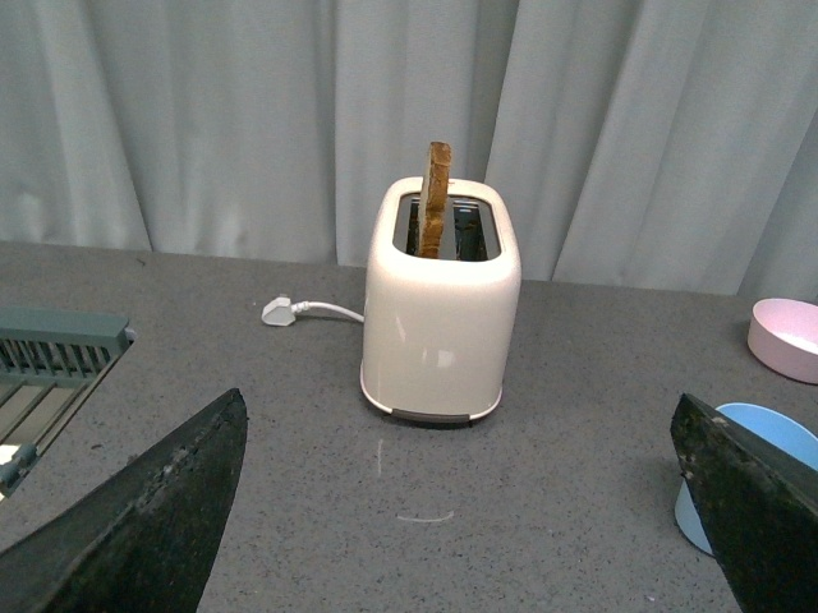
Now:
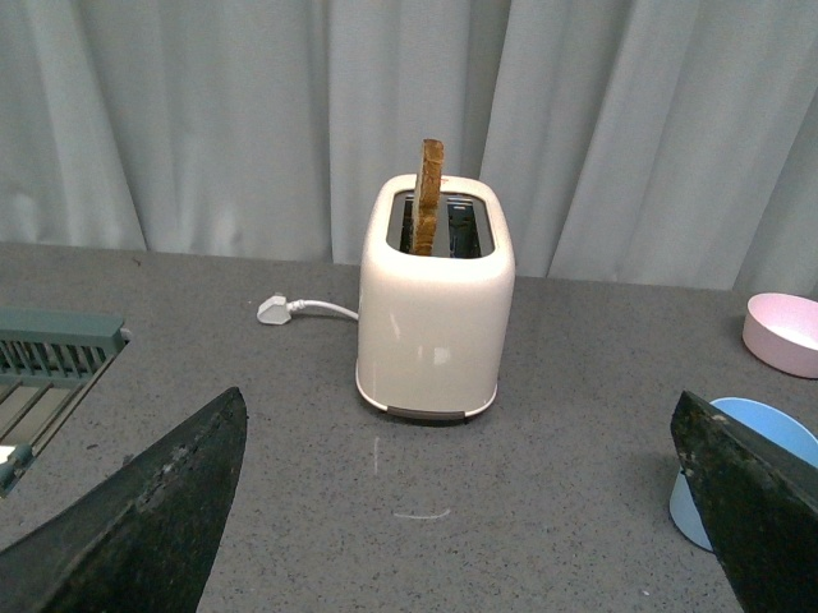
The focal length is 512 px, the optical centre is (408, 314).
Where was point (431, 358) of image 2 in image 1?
[435, 360]
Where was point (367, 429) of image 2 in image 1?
[371, 432]
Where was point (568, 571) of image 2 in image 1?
[573, 576]
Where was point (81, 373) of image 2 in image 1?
[85, 373]
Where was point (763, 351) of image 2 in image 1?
[768, 356]
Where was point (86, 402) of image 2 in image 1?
[90, 402]
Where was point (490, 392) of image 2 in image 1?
[494, 395]
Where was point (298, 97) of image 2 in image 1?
[304, 99]
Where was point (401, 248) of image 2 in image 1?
[408, 250]
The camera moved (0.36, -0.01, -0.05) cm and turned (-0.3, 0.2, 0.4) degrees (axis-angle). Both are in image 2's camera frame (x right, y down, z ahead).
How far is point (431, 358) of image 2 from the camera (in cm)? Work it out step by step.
Same point in image 1: (435, 360)
Lens distortion: small
Without the rotation = (435, 360) rotated by (0.3, -0.2, -0.4) degrees = (434, 357)
Shift in x = 434 - 431 = 3 px, too small to triangulate
Depth by eye ≈ 43.4 cm
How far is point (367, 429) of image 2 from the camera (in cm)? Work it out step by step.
Same point in image 1: (371, 432)
Lens distortion: small
Without the rotation = (371, 432) rotated by (0.3, -0.2, -0.4) degrees = (370, 429)
Shift in x = 370 - 367 = 3 px, too small to triangulate
Depth by eye ≈ 47.2 cm
